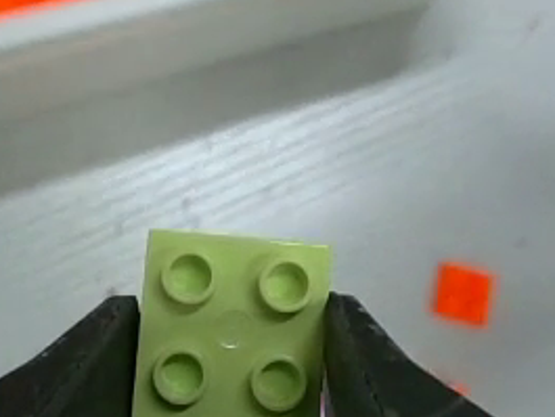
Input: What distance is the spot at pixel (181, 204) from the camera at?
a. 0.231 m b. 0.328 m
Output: a. 0.231 m
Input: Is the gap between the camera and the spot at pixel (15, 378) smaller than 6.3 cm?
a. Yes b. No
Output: b. No
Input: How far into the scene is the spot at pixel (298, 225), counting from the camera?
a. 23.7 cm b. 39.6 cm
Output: a. 23.7 cm
